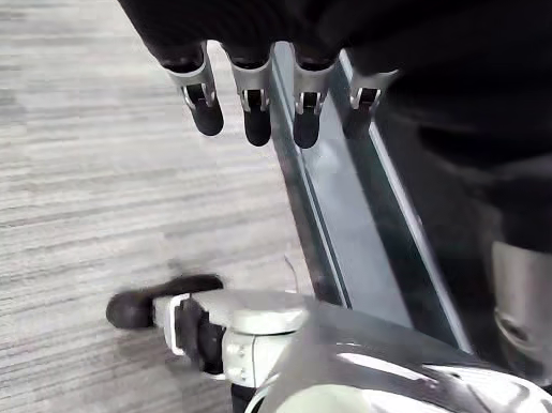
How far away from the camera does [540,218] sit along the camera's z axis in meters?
0.068

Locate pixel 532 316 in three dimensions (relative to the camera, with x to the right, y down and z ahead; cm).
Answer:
(7.2, 3.1, 8.8)

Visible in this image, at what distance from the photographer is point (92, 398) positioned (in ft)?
1.643

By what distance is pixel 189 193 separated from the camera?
64.5cm

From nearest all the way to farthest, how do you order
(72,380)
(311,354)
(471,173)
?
(471,173), (311,354), (72,380)

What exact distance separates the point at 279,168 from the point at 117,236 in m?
0.338

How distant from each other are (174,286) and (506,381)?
52.0 centimetres

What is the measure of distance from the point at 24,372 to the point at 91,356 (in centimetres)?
8.9

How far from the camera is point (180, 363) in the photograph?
1.771 ft

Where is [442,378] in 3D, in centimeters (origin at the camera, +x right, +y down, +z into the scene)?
(7.7, 7.9, 14.4)

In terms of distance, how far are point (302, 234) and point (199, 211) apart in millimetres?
209

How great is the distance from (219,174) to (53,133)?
303 mm

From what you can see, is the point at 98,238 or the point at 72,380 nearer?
the point at 72,380

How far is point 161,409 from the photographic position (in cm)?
51.2

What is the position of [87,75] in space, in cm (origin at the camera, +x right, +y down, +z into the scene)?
(-37.3, -26.0, 68.6)

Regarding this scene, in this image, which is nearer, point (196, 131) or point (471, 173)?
point (471, 173)

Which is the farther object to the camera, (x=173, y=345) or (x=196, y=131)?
(x=196, y=131)

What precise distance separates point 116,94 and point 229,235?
14.43 inches

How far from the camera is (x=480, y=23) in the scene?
0.049 meters

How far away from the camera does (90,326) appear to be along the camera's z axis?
0.533 meters

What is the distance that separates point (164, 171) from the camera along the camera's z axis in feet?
2.132

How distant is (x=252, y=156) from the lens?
2.318 ft

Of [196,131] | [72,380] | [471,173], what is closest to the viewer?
[471,173]
